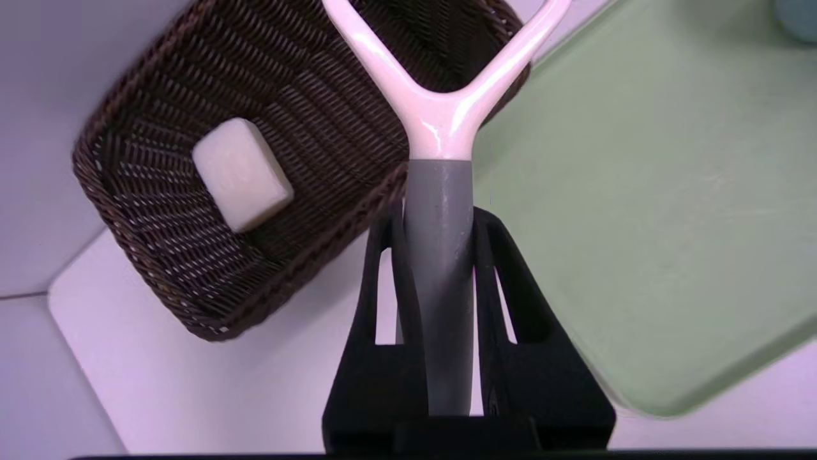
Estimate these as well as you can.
Estimate the camera-relative 3D coordinates of the peeler. Units: cm. Axes: x right, y down, z forward. (1.0, -3.4, 11.9)
